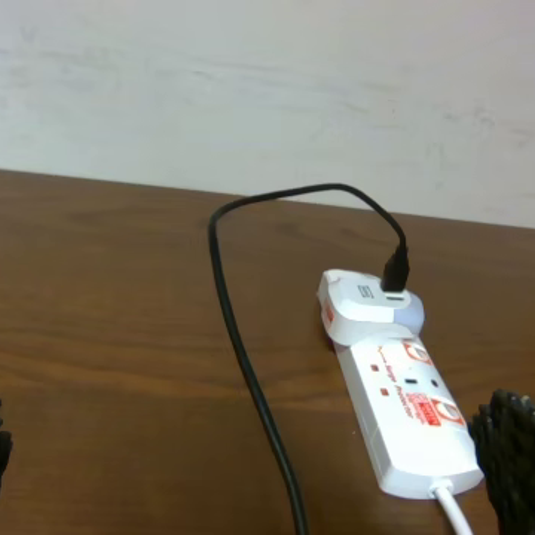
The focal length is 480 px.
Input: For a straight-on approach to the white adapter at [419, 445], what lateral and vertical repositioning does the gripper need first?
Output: Right 112mm and down 144mm
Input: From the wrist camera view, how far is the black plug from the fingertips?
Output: 305mm
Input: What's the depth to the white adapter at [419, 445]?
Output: 284mm
